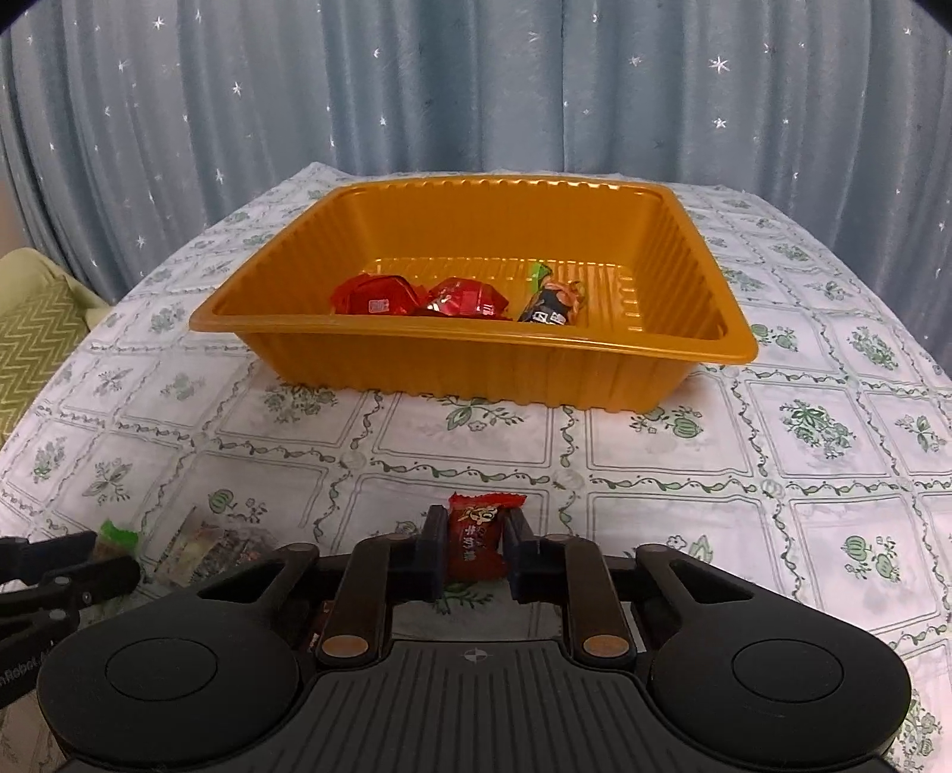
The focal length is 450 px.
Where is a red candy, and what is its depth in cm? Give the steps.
Pixel: (481, 538)
Edge pixels: (486, 580), (487, 493)
Size in pixels = √((487 − 486)² + (580 − 493)²) = 87 px
Actual size ≈ 2.7 cm
Distance = focal length × actual size / size in pixels = 450 × 2.7 / 87 = 14.0 cm
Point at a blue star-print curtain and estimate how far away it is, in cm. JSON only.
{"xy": [476, 89], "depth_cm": 58.4}
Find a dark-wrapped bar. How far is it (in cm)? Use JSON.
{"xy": [550, 303], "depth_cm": 24.6}
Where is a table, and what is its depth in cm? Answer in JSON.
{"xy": [833, 475], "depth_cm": 17.2}
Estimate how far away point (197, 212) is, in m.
0.73
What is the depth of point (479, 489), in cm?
19.0
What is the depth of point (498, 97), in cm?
55.6
